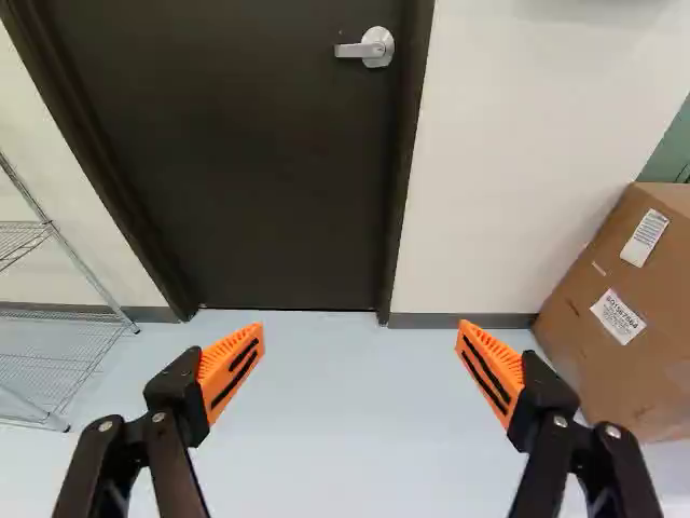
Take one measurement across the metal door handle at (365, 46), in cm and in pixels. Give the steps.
Actual size ≈ 14.4 cm
Edges: (334, 46), (394, 46)
Size in pixels = 394 − 334 = 60 px
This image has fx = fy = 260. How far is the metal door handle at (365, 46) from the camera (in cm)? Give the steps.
Depth = focal length × actual size ÷ size in pixels = 260 × 14.4 ÷ 60 = 62.4 cm
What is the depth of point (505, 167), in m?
0.750
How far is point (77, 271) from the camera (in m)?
1.027
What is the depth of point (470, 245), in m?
0.923
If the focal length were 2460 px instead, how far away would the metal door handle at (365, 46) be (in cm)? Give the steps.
Depth = focal length × actual size ÷ size in pixels = 2460 × 14.4 ÷ 60 = 590.4 cm
